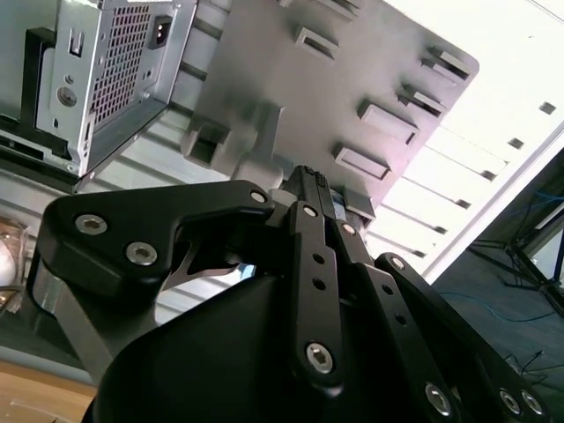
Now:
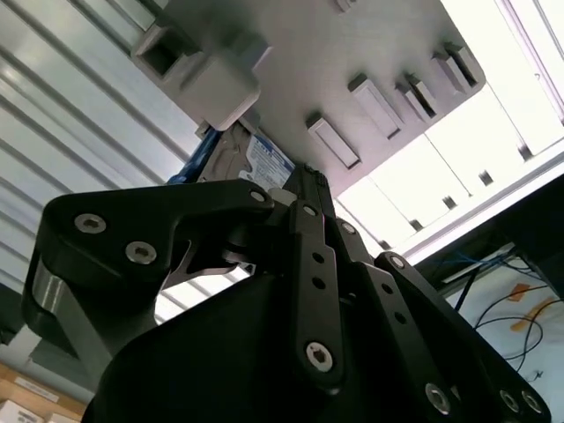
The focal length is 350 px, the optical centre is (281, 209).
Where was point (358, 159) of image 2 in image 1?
[386, 168]
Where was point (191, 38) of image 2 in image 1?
[221, 124]
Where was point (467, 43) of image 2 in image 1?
[450, 42]
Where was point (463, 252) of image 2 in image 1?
[548, 192]
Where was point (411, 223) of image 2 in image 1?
[458, 203]
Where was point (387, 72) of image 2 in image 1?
[387, 89]
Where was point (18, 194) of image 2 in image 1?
hidden
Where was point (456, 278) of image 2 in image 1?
[549, 221]
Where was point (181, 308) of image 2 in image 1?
hidden
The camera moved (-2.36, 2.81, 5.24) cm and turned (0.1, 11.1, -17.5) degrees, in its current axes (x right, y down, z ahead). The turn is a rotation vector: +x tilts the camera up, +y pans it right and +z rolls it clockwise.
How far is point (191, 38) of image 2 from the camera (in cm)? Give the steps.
Match in image 1: (221, 124)
Lens distortion: small
With the camera's turn undone = (221, 124) rotated by (-0.1, -11.1, 17.5) degrees = (179, 95)
Shift in y = 95 - 38 = 57 px
Pixels from centre = 95 - 209 = -114 px
Depth = (focal length * move down - pixels from centre * move ahead) / shift = (350 * 2.81 - (-114) * 5.24) / 57 = (983.5 - (-597.36)) / 57 = 1580.86 / 57 = 27.7 cm
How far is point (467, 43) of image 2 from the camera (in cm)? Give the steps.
Match in image 1: (450, 42)
Lens distortion: small
With the camera's turn undone = (450, 42) rotated by (-0.1, -11.1, 17.5) degrees = (411, 100)
Shift in y = 100 - 43 = 57 px
Pixels from centre = 100 - 209 = -109 px
Depth = (focal length * move down - pixels from centre * move ahead) / shift = (350 * 2.81 - (-109) * 5.24) / 57 = (983.5 - (-571.16)) / 57 = 1554.66 / 57 = 27.3 cm
